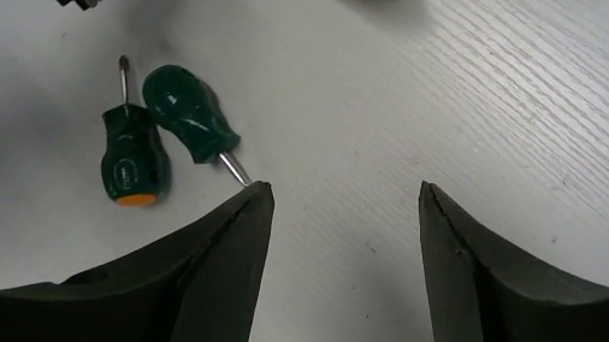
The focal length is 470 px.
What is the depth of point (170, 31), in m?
0.302
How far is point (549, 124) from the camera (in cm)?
23.0
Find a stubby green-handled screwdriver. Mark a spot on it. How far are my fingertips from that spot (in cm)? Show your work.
Where the fingertips would meet: pixel (345, 194), depth ~ 14.9 cm
Stubby green-handled screwdriver: pixel (181, 104), depth ~ 26.3 cm
Ahead = object depth - fingertip depth = 26.3 - 14.9 = 11.4 cm
Right of the fingertips ~ -9.7 cm
Down from the fingertips ~ -3.8 cm
Straight-line distance = sqrt(ahead**2 + right**2 + down**2) = sqrt(11.4**2 + (-9.7)**2 + (-3.8)**2) = 15.4 cm
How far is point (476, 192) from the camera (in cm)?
23.8
